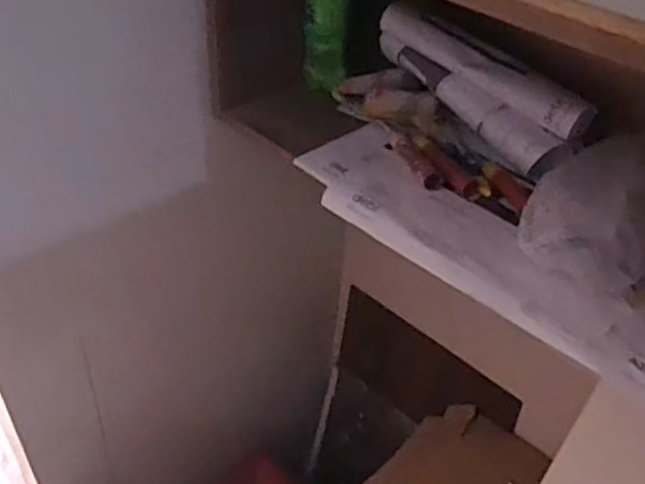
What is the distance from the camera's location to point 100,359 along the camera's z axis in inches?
42.99

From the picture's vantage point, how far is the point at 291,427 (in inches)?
65.30

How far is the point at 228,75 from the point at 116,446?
0.744 m

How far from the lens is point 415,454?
4.271ft

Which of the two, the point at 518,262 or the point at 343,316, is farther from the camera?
the point at 343,316

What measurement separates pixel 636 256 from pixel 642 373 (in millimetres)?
131

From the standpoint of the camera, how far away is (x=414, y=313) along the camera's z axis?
136.8 centimetres

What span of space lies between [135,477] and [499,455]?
0.731 meters

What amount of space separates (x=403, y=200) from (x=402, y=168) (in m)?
0.071

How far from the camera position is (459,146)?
923 mm

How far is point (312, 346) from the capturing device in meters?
1.630

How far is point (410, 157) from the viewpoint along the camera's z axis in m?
0.859

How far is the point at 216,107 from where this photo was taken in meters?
0.979

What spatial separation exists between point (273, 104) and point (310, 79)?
3.11 inches

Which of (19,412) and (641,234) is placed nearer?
(641,234)

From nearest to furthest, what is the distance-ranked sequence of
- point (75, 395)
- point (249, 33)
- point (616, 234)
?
point (616, 234), point (249, 33), point (75, 395)

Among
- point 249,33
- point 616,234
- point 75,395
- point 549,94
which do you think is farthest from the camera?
point 75,395

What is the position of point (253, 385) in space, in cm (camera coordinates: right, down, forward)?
(-16.4, 34.1, 156.0)

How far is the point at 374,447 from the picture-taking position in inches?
66.05

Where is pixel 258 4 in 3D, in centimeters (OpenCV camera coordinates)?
(-8.9, -33.0, 91.3)

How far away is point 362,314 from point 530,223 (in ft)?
3.011

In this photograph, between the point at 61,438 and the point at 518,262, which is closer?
the point at 518,262

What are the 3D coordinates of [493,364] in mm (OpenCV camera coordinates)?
(338, 240, 1292)
